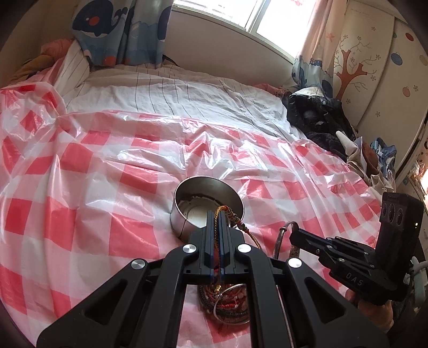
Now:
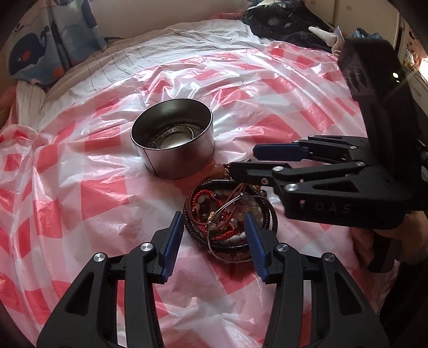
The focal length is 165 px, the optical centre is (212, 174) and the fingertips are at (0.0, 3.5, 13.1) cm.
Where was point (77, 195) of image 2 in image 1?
[105, 226]
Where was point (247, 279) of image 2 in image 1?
[229, 336]
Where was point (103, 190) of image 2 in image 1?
[134, 234]
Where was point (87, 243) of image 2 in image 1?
[106, 274]
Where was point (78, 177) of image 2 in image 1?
[108, 205]
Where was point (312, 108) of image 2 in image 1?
[312, 220]
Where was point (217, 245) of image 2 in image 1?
[218, 309]
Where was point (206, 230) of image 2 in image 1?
[214, 298]
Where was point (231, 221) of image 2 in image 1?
[235, 298]
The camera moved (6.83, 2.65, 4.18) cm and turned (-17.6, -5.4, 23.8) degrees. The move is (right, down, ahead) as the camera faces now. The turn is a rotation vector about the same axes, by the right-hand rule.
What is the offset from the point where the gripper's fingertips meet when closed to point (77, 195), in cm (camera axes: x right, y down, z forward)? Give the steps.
Match in image 1: (105, 226)
Lens distortion: too large to triangulate
Depth ≈ 13.7 cm
Right of the camera ≈ -15.1 cm
Down from the camera ≈ 2.3 cm
From the fingertips = (right, down, depth) − fingertips = (-15.1, 2.3, 13.7) − (0.0, 3.5, 13.1) = (-15.1, -1.2, 0.6) cm
Between the fingers? no
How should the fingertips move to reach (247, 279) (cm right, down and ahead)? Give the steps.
Match in image 1: (229, 336)
Lens distortion: too large to triangulate
Depth ≈ 12.1 cm
Right of the camera ≈ 3.0 cm
Down from the camera ≈ 9.2 cm
From the fingertips = (right, down, depth) − fingertips = (3.0, 9.2, 12.1) − (0.0, 3.5, 13.1) = (3.0, 5.7, -1.0) cm
Between the fingers? no
